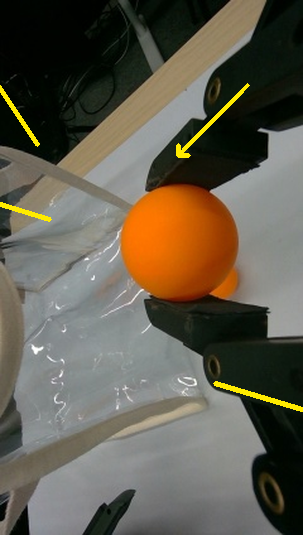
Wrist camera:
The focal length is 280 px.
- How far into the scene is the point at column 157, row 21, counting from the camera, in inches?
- 53.0 inches
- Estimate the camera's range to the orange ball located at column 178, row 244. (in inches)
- 2.7 inches
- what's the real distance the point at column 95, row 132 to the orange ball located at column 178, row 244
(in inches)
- 18.1 inches
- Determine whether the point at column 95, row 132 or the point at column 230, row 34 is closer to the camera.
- The point at column 230, row 34
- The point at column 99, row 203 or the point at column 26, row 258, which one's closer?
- The point at column 99, row 203
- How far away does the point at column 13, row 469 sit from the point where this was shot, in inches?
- 4.3 inches
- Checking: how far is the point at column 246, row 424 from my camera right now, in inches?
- 9.2 inches
